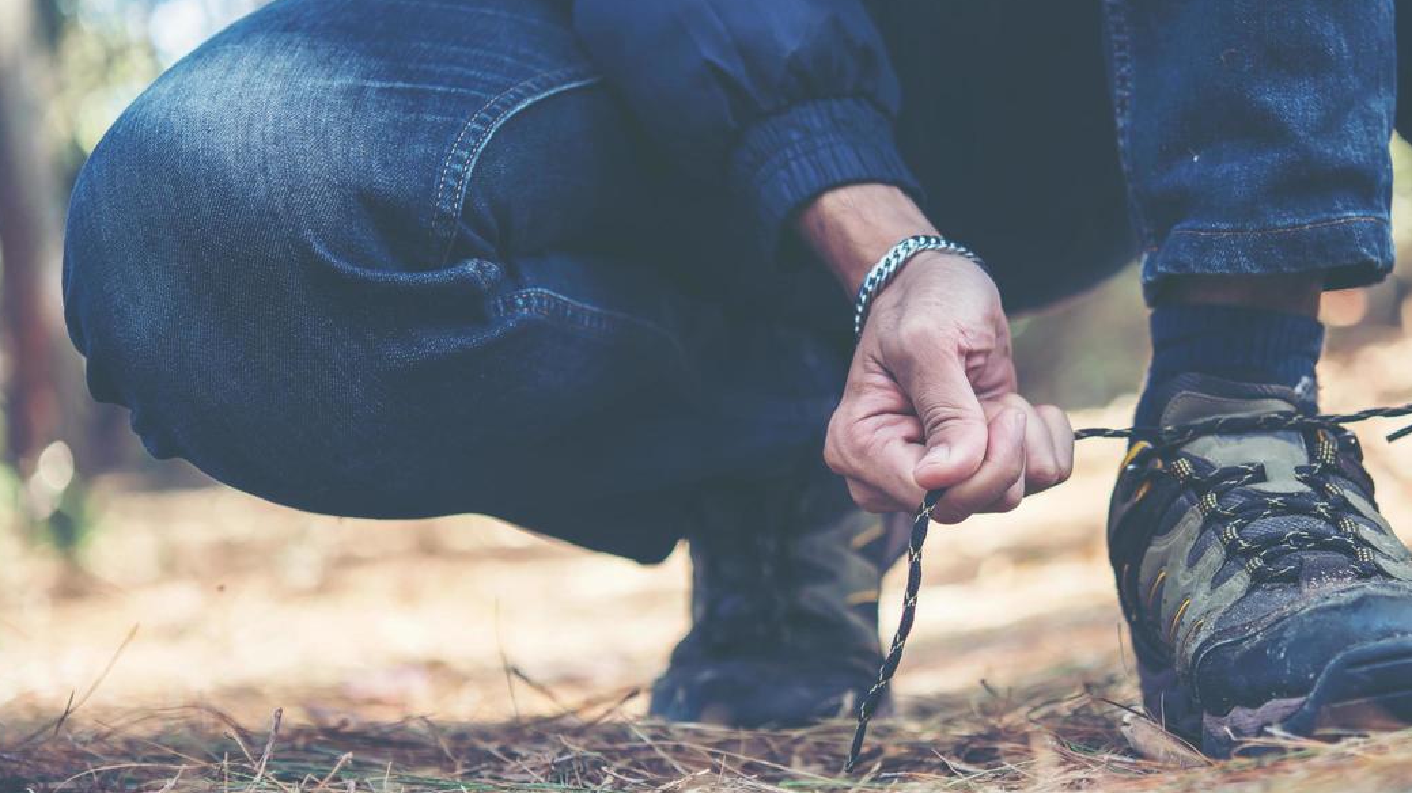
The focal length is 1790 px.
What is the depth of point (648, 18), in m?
0.814
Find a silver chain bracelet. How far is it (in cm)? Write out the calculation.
Pixel: (897, 262)
Endpoints: (855, 298), (949, 241)
Size in pixels = √((949 − 855)² + (298 − 241)²) = 110 px
True size ≈ 4.7 cm
Depth = focal length × true size ÷ size in pixels = 1790 × 4.7 ÷ 110 = 76.5 cm
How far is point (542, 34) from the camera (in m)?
0.876
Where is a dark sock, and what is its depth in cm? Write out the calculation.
Pixel: (1230, 351)
Endpoints: (1153, 352), (1324, 346)
Size in pixels = √((1324 − 1153)² + (352 − 346)²) = 171 px
True size ≈ 7.9 cm
Depth = focal length × true size ÷ size in pixels = 1790 × 7.9 ÷ 171 = 82.7 cm
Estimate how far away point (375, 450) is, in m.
0.861
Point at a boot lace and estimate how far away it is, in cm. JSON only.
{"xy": [1212, 501], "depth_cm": 77.6}
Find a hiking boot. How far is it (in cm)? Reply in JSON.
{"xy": [1283, 579], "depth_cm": 72.5}
